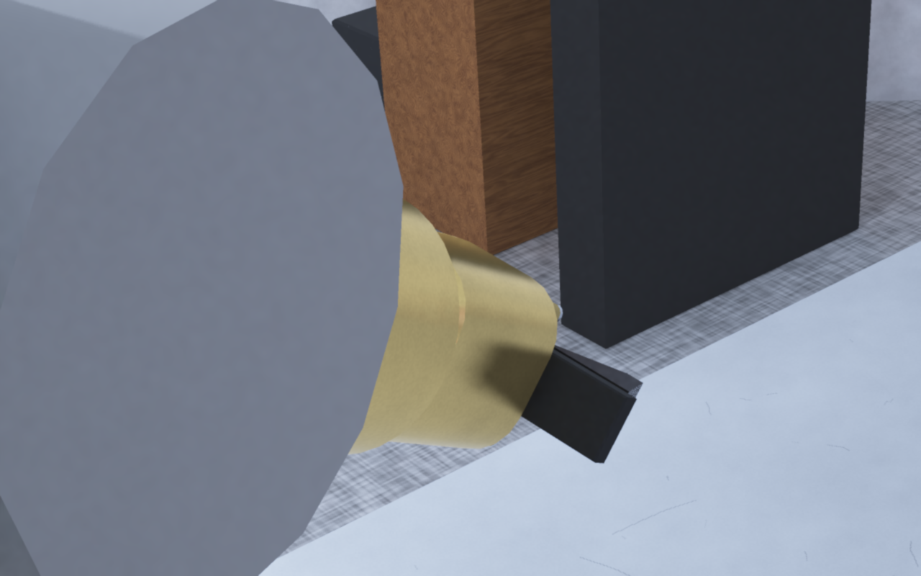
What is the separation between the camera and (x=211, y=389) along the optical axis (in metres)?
0.281

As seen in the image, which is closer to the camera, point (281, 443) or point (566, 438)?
point (281, 443)

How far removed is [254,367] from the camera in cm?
29.0

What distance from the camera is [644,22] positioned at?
2.039 meters

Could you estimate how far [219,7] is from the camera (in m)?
0.263

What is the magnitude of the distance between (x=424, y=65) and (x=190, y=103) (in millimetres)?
2146

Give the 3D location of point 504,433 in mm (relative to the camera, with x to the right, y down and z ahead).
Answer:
(11, 35, 435)

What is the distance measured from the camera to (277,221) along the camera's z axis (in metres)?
0.287

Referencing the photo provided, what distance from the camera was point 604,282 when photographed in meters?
2.153

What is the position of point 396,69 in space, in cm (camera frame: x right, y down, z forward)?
(-8.8, -29.9, 245.0)

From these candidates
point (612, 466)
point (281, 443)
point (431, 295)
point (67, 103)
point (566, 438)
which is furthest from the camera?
point (612, 466)

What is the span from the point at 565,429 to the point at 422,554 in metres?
0.214

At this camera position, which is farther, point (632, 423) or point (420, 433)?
point (632, 423)

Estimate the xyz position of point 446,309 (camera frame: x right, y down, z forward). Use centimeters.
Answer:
(-0.3, 0.5, 38.3)

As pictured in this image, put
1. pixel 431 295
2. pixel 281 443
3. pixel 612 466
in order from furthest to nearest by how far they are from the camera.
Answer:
pixel 612 466
pixel 431 295
pixel 281 443

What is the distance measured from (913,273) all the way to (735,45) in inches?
54.71

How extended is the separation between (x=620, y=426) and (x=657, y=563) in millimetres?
205

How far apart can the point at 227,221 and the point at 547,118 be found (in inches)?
84.49

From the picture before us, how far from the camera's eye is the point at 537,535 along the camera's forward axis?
642mm

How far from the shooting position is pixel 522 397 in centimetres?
43.2

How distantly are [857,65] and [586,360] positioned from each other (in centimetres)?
193.6

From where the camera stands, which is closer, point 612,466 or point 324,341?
point 324,341

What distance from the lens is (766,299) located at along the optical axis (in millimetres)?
2290
